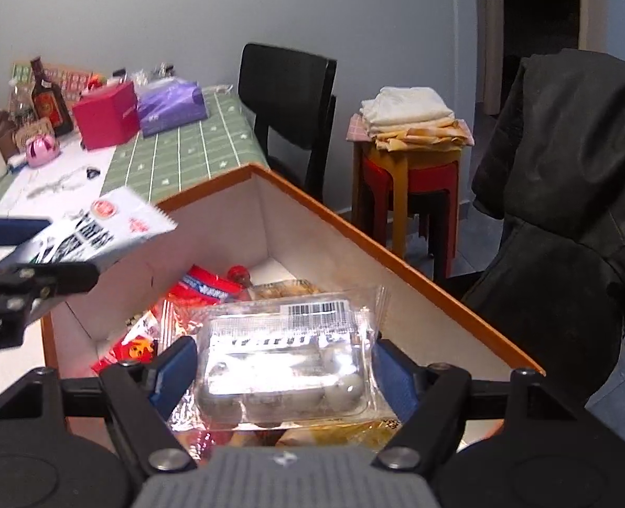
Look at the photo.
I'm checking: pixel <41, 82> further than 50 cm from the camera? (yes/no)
Yes
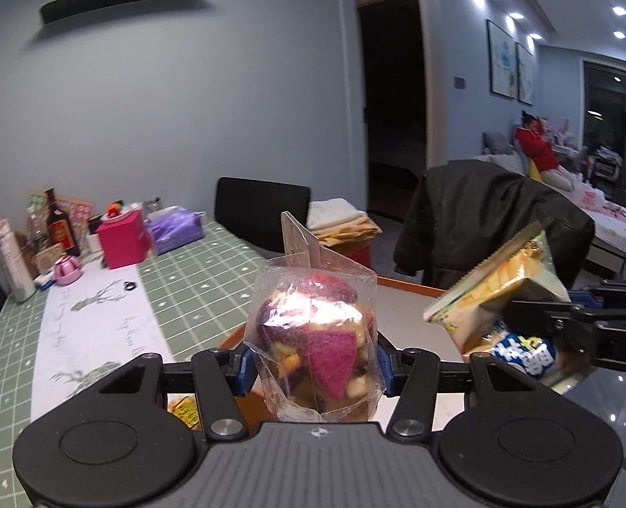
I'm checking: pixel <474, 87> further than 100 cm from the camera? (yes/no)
Yes
